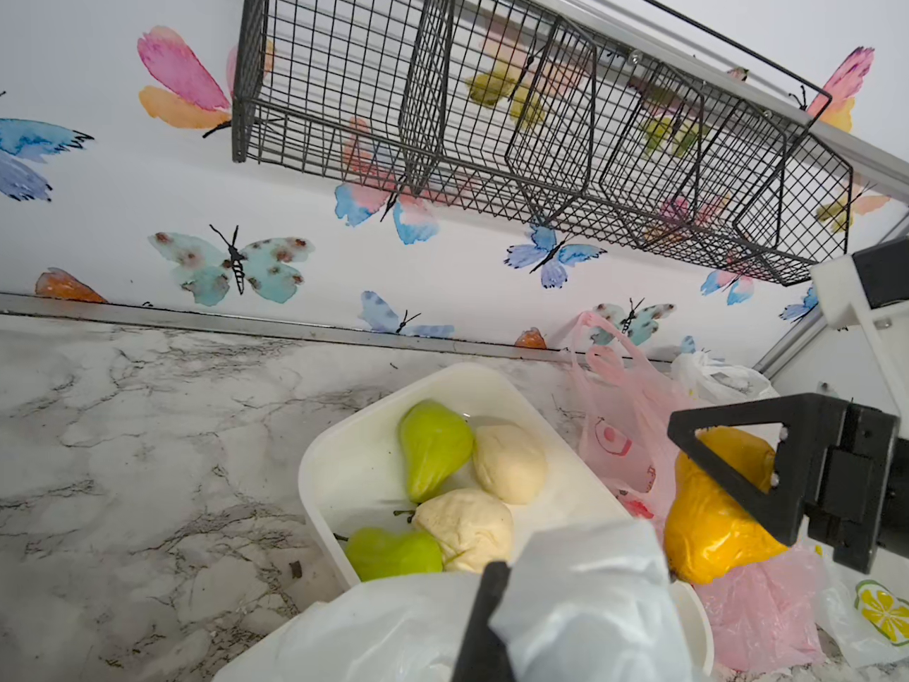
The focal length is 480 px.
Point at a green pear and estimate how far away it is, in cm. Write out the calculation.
Pixel: (435, 433)
Edges: (400, 421), (452, 473)
Span in the image = sqrt((452 - 400)^2 + (473 - 421)^2) = 74 px
Actual span: about 6.9 cm
Distance from the camera = focal length * actual span / span in the image = 480 * 6.9 / 74 = 44.8 cm
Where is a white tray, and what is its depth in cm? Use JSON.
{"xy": [350, 480], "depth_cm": 45.9}
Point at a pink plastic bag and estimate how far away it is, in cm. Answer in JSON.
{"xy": [759, 609], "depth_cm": 46.6}
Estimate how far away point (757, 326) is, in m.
0.86
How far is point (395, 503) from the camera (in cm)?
46.7
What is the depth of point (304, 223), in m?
0.50
